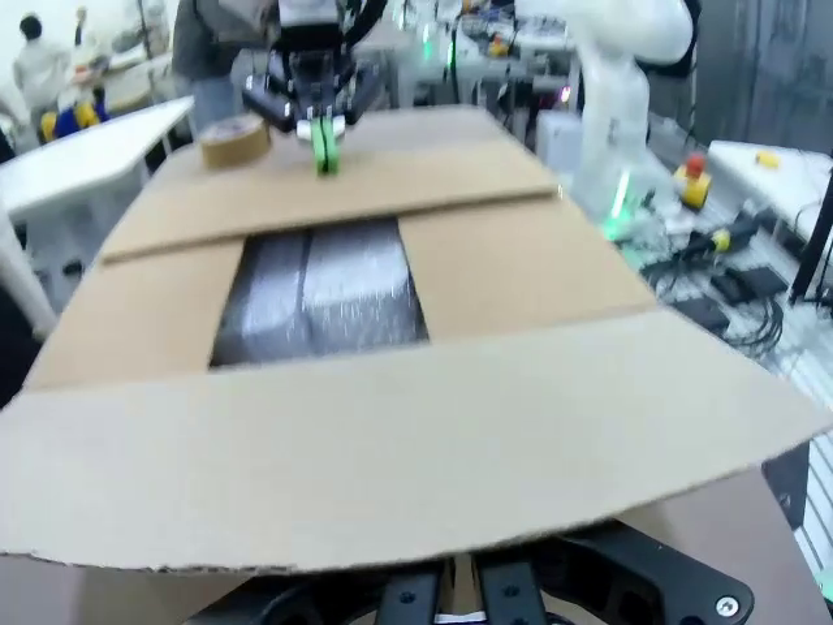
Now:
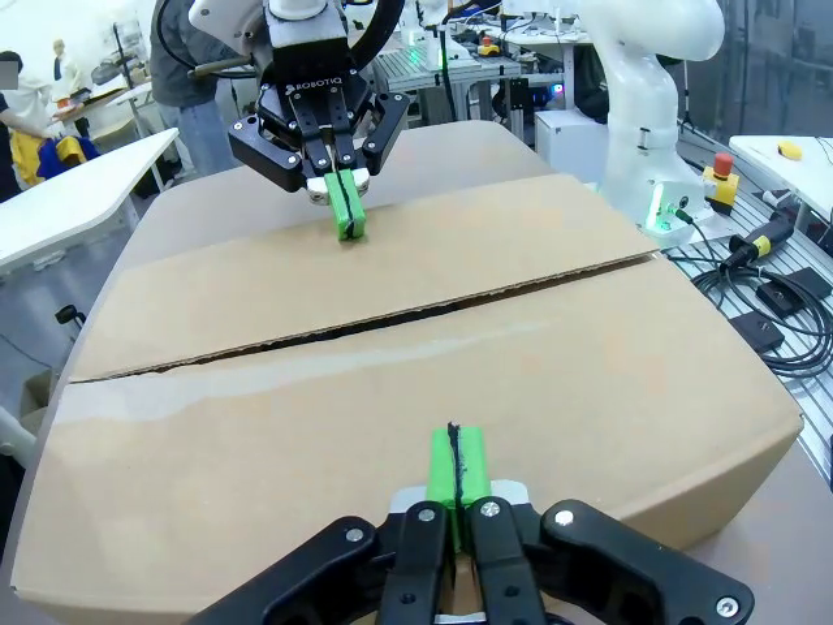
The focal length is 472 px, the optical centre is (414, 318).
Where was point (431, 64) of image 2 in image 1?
[440, 59]
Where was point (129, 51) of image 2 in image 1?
[151, 22]
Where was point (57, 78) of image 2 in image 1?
[78, 45]
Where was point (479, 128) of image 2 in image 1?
[465, 114]
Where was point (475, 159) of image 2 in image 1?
[454, 139]
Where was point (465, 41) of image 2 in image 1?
[477, 39]
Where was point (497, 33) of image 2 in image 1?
[509, 33]
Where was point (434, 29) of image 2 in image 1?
[446, 26]
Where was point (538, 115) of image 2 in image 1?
[540, 116]
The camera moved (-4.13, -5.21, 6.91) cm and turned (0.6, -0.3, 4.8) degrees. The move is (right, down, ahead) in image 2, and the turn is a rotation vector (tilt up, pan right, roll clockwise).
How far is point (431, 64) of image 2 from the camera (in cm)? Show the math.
Same point in image 1: (440, 59)
Lens distortion: too large to triangulate
Estimated depth ≈ 188.9 cm
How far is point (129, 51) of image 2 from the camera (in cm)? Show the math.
Same point in image 1: (151, 22)
Lens distortion: too large to triangulate
Estimated depth ≈ 338.9 cm
